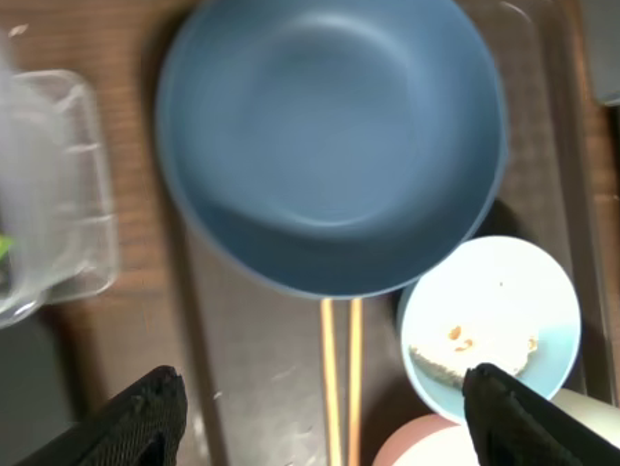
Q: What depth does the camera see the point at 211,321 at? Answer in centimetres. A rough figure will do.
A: Roughly 30 centimetres
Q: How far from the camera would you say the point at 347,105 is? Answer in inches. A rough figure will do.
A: Roughly 12 inches
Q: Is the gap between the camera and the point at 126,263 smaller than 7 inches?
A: No
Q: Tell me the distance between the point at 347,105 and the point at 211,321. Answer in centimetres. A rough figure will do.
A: Roughly 17 centimetres
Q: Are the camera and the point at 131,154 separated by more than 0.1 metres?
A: Yes
